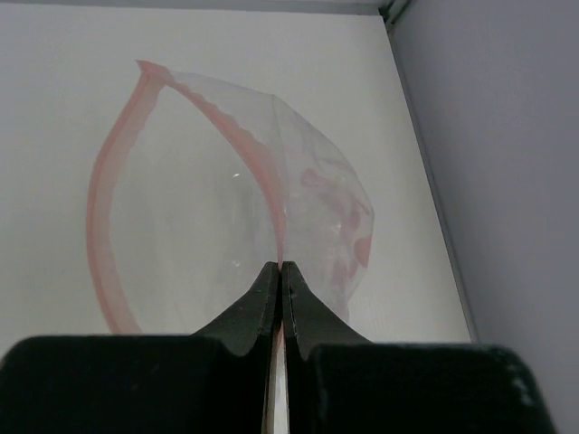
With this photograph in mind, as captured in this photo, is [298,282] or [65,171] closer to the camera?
[298,282]

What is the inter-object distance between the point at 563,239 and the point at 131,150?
0.47 metres

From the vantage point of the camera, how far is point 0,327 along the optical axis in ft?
1.05

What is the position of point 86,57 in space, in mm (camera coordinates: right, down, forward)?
(-228, -183, 394)

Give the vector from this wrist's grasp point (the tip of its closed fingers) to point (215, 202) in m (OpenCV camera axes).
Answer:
(-0.078, -0.039, 0.245)

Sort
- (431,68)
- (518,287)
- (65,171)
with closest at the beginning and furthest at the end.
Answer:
(65,171) → (518,287) → (431,68)

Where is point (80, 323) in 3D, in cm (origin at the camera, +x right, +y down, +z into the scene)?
(-20.1, 9.9, 33.7)

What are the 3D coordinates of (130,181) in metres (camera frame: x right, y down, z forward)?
(-0.169, -0.041, 0.376)

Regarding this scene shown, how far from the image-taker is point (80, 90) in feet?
1.26

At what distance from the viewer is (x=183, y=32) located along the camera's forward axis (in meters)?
0.43

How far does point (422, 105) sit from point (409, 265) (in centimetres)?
23.8

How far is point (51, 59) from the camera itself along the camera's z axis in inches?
15.07

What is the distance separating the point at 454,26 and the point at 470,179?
199 mm

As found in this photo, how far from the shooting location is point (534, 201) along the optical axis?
0.39 metres

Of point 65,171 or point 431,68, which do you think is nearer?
point 65,171

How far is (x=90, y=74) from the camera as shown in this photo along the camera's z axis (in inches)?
15.37

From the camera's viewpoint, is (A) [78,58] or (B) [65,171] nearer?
(B) [65,171]

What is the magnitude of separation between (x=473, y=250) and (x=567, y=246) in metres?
0.12

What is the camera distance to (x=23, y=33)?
0.38 meters

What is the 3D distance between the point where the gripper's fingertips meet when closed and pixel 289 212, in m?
0.25

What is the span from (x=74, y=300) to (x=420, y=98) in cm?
50.7

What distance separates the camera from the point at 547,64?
1.156ft

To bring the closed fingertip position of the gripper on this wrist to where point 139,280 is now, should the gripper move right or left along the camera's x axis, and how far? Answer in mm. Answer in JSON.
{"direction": "left", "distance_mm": 148}

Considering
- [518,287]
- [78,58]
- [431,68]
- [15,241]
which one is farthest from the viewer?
[431,68]

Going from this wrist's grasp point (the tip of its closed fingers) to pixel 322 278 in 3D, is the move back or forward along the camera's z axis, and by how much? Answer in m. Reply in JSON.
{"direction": "forward", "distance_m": 0.234}

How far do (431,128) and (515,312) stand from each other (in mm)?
265

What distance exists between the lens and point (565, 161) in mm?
351
